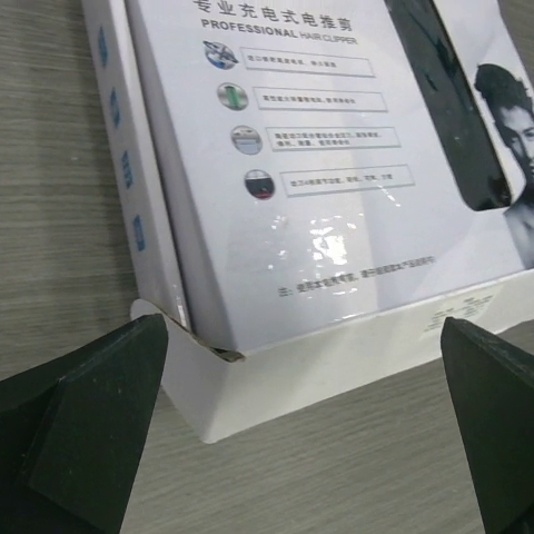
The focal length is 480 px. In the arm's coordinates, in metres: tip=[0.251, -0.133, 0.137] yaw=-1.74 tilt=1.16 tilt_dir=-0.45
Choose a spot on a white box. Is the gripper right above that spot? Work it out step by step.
White box: at (342, 250)
Spot straight below the gripper: (254, 334)
Gap right in the image ≈ 0.040 m
Gap up in the image ≈ 0.036 m
Image right, in the arm's axes = (cos(yaw), sin(yaw)) = (cos(-1.74), sin(-1.74)) = (-0.168, -0.986)
Image up, in the arm's axes = (-sin(yaw), cos(yaw)) = (0.986, -0.168)
Move = gap right × image right + gap up × image up = 0.040 × (-0.168, -0.986) + 0.036 × (0.986, -0.168) = (0.029, -0.045) m
Goal = tip + move = (0.251, -0.133) + (0.029, -0.045) = (0.280, -0.178) m
Length of the move = √(0.029² + (-0.045)²) = 0.054 m
Lined up (within 0.02 m)? 0.054 ≥ 0.02, so no
